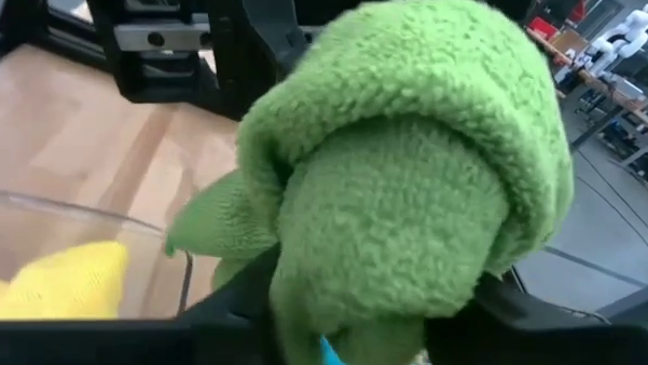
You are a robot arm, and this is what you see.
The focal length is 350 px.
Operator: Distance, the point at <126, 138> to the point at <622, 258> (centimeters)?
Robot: 361.8 centimeters.
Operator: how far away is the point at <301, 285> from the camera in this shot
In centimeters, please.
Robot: 7.0 centimeters.
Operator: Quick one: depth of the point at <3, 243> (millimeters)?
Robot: 264 millimeters.
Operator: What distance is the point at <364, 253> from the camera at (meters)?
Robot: 0.064 meters.
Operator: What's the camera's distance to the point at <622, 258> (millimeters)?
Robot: 2784 millimeters.
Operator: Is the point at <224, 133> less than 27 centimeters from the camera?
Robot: No.
